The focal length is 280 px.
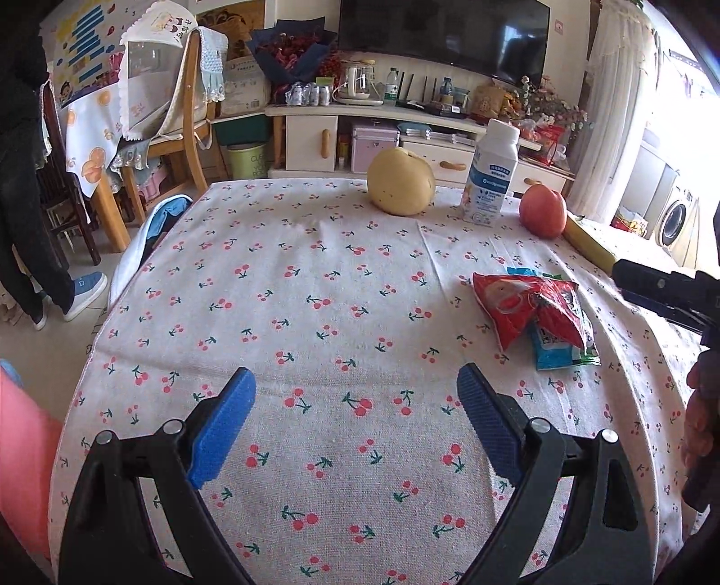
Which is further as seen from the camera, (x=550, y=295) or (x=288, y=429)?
(x=550, y=295)

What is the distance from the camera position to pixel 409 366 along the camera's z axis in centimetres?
17.5

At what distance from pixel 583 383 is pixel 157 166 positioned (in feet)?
6.304

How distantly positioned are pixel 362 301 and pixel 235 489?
160mm

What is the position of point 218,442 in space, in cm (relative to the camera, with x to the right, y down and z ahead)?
(-4.5, 4.8, 7.2)

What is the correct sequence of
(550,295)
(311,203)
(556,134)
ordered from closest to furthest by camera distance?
(550,295) → (311,203) → (556,134)

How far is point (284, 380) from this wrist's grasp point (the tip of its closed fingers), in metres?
0.057

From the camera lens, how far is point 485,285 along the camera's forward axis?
217mm

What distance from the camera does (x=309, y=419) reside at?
0.146 metres

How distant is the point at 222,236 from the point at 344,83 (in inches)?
47.53

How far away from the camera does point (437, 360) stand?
0.180 metres

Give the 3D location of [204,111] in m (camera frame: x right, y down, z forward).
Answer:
(-0.745, -0.898, 0.987)

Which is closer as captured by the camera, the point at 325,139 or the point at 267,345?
the point at 267,345

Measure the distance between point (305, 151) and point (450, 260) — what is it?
1.172 m

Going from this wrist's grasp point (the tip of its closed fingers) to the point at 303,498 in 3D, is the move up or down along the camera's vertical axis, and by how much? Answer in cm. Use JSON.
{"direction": "down", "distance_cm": 7.1}

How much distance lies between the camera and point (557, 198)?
0.927ft

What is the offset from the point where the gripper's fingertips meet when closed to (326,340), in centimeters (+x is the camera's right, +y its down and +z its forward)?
(-2.0, -0.3, 5.6)

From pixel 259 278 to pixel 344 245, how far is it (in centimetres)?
8.8

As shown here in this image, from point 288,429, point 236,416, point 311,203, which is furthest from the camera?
point 311,203

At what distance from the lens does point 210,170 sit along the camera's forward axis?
1334 mm

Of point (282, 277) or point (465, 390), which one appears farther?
point (282, 277)

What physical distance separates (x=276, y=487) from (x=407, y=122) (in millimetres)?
1464

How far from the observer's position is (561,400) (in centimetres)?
15.5

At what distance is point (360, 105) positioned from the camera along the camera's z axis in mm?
1089

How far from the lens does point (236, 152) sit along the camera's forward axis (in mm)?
1180

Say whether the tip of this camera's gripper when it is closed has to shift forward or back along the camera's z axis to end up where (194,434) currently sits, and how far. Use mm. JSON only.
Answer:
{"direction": "back", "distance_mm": 65}

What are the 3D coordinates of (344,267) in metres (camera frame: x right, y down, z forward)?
(-0.010, -0.023, 0.242)
